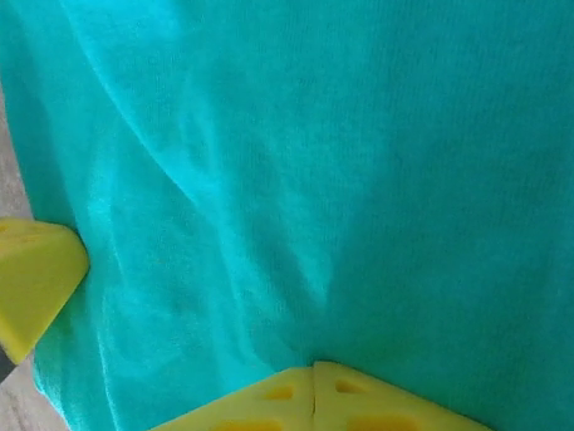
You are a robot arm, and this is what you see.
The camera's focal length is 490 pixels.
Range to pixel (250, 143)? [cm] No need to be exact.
Somewhere near 9 centimeters.
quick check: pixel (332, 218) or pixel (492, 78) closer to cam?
Pixel (492, 78) is nearer.
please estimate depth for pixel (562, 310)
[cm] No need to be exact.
Estimated at 6 centimeters.
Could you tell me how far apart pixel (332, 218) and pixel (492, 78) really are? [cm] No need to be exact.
3 centimeters
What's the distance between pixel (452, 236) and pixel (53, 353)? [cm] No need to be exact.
approx 17 centimeters
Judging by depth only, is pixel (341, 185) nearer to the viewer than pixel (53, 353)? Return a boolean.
True
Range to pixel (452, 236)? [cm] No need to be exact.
Approximately 7 centimeters.
